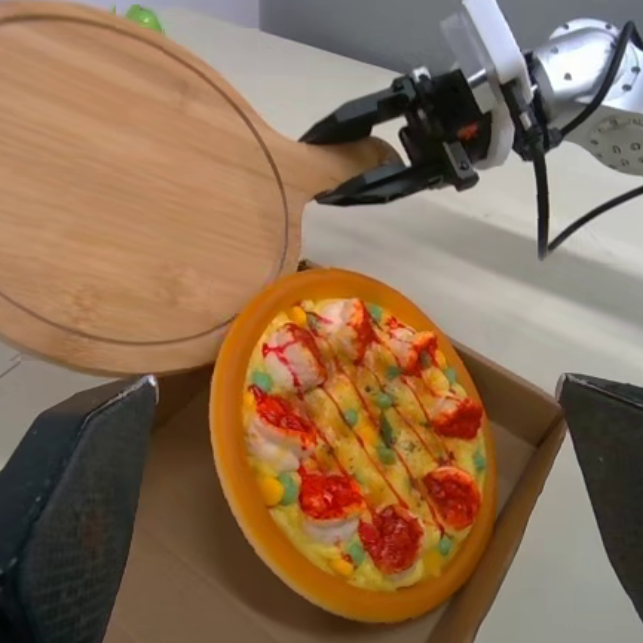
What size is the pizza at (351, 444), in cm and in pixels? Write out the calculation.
True size ≈ 15.9 cm
Edge pixels: (272, 286), (433, 608)
Apparent size = √((433 − 272)² + (608 − 286)²) = 360 px
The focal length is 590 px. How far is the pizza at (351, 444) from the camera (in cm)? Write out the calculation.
Depth = focal length × true size / apparent size = 590 × 15.9 / 360 = 26.1 cm
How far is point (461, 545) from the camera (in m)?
0.273
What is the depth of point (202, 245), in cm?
28.6
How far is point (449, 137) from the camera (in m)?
0.321
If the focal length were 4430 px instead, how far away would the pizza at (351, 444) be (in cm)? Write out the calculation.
Depth = focal length × true size / apparent size = 4430 × 15.9 / 360 = 195.7 cm
